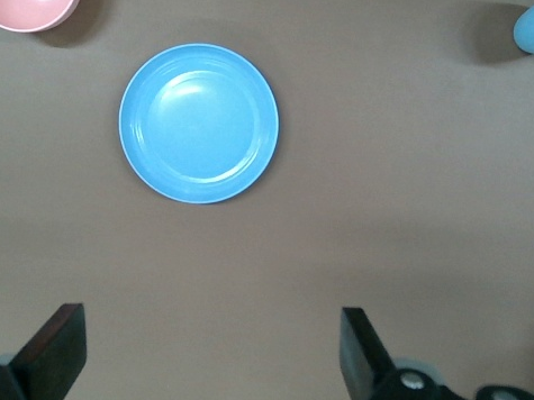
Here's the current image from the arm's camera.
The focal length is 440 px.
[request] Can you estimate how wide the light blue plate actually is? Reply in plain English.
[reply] The light blue plate is roughly 7.9 in across.
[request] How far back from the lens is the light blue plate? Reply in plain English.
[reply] The light blue plate has a depth from the camera of 22.0 in.
